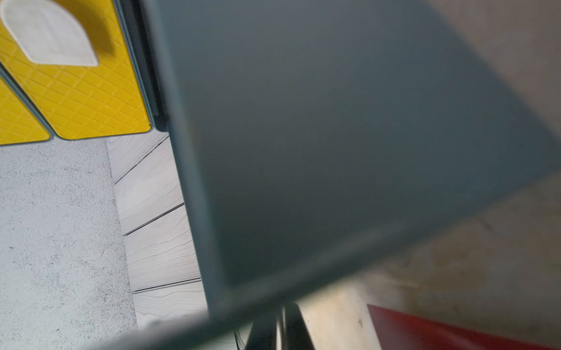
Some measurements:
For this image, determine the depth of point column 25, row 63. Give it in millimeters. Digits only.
144

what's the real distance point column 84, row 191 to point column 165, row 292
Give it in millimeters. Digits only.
303

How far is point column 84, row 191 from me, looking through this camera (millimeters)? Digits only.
543

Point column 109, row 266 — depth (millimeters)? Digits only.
521

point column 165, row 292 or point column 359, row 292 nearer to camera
point column 359, row 292

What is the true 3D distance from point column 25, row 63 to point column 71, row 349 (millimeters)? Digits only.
588

